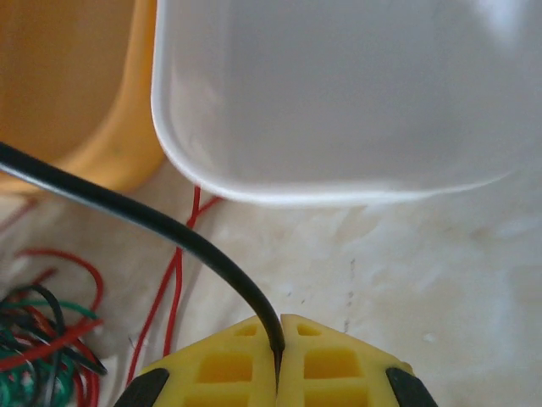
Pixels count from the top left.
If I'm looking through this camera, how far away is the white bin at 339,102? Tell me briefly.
Roughly 19.8 centimetres from the viewpoint.
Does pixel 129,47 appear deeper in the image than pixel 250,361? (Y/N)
Y
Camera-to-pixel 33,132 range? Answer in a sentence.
It's roughly 22.3 centimetres from the lens.
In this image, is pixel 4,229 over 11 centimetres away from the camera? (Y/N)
Y
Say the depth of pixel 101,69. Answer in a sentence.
That's 22.8 centimetres.
